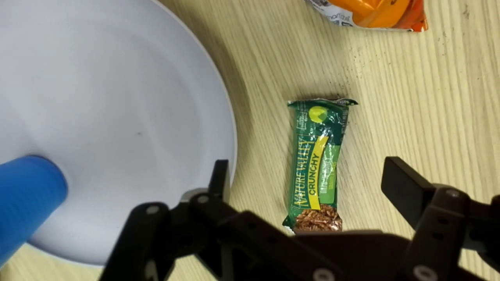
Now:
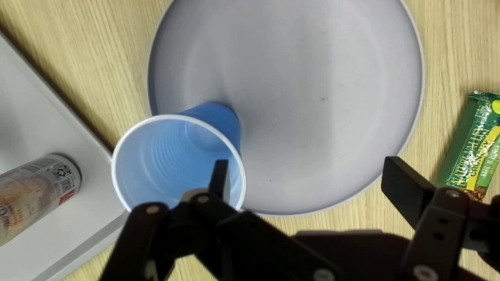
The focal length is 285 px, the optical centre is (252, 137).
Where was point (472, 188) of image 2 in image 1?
[318, 207]
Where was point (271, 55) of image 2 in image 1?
[69, 95]
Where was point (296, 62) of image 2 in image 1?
[98, 99]
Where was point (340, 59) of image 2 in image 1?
[142, 88]
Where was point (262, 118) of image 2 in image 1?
[84, 163]
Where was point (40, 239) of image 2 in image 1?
out of view
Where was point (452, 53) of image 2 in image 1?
[262, 61]
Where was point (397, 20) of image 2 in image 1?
[182, 37]
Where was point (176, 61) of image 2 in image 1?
out of view
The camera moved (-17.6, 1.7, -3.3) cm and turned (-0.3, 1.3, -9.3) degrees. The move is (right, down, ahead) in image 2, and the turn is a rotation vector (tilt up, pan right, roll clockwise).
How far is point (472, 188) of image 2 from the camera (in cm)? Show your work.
In image 1: (318, 207)
Lens distortion: small
Without the rotation = (318, 207) rotated by (0.3, -1.3, 9.3) degrees = (299, 214)
Parallax in x = 299 - 472 = -173 px
Pixels from centre = 299 - 252 = 47 px
Depth = (focal length · move right - pixels from centre · move ahead) / parallax = (285 · (-17.6) - 47 · (-3.3)) / (-173) = (-5016 - (-155.1)) / (-173) = -4860.9 / (-173) = 28.1 cm
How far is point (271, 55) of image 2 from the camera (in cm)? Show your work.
In image 1: (69, 95)
Lens distortion: small
Without the rotation = (69, 95) rotated by (0.3, -1.3, 9.3) degrees = (69, 63)
Parallax in x = 69 - 271 = -202 px
Pixels from centre = 69 - 252 = -183 px
Depth = (focal length · move right - pixels from centre · move ahead) / parallax = (285 · (-17.6) - (-183) · (-3.3)) / (-202) = (-5016 - 603.9) / (-202) = -5619.9 / (-202) = 27.8 cm
